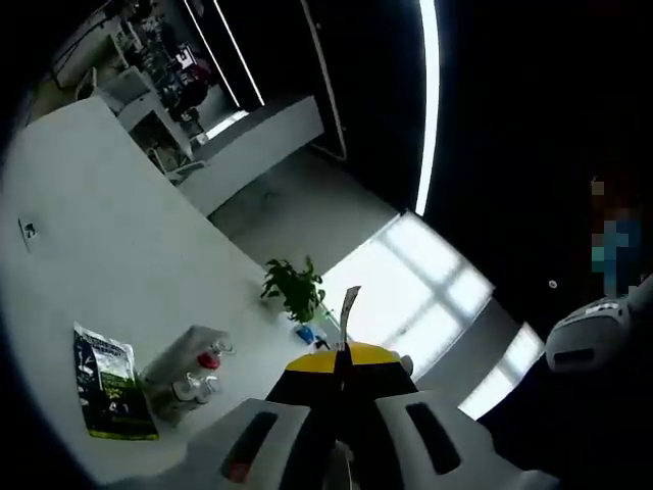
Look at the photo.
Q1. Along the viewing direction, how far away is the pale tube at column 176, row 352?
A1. Approximately 18.3 centimeters.

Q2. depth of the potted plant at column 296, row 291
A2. The depth is 109.2 centimeters.

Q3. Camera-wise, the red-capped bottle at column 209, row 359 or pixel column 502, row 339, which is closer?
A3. It looks like the red-capped bottle at column 209, row 359 is nearer.

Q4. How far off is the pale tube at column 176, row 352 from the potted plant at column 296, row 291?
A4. Just about 91.6 centimeters.

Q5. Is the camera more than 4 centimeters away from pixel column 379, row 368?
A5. yes

